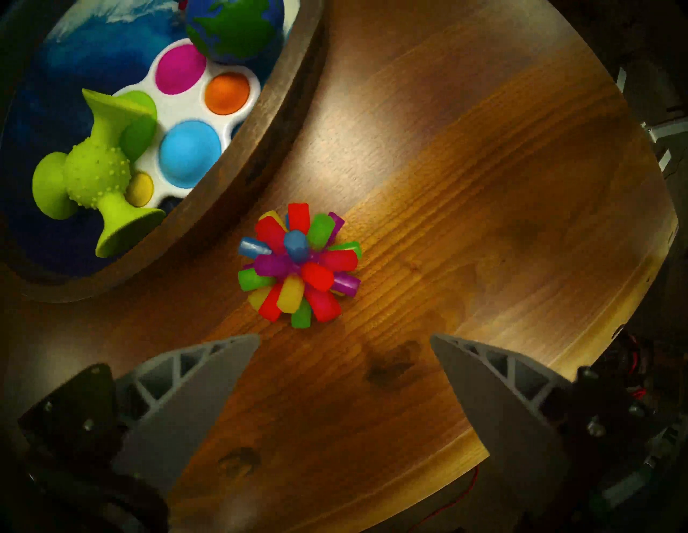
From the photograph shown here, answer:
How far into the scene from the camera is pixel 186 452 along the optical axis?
66 mm

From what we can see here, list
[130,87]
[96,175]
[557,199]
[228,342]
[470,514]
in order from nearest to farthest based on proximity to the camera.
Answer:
[228,342]
[96,175]
[130,87]
[557,199]
[470,514]

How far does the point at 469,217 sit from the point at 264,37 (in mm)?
187

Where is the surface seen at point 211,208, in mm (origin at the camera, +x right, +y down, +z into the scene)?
(-75, -34, 144)

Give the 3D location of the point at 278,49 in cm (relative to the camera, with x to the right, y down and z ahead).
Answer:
(-4.6, -15.5, 16.3)

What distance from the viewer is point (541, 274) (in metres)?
0.202

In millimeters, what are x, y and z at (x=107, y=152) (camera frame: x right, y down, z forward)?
(-144, -71, 131)

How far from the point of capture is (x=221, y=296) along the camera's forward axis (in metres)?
0.197

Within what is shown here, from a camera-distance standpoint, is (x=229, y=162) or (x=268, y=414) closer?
(x=229, y=162)

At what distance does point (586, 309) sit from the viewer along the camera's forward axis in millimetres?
207

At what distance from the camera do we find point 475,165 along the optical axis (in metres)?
0.193

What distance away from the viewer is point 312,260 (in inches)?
5.61

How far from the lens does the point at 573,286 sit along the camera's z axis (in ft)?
0.670

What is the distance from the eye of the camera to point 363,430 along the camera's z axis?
0.692 feet

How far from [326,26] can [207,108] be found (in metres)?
0.106

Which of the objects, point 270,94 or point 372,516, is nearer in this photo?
point 270,94

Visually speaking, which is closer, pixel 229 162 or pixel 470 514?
pixel 229 162

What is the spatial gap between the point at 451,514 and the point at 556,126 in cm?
161.2

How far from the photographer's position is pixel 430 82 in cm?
18.5

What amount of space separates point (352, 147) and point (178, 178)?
124mm

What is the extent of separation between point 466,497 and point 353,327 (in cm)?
145.6

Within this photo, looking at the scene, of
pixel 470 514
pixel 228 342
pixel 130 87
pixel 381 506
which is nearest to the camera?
pixel 228 342

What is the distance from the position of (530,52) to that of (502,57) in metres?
0.036
